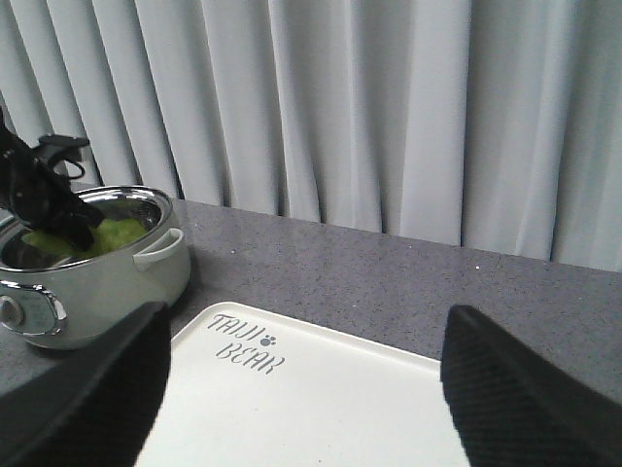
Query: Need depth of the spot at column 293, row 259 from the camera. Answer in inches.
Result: Approximately 30.6 inches.
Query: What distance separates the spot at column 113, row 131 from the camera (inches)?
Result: The camera is 40.9 inches from the spot at column 113, row 131.
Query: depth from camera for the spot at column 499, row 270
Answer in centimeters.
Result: Around 69.7 centimeters.
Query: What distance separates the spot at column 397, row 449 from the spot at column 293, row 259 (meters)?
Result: The distance is about 0.376 meters.
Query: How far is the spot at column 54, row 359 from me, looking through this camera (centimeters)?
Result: Its depth is about 61.5 centimeters.
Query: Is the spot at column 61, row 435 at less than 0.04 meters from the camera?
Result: no
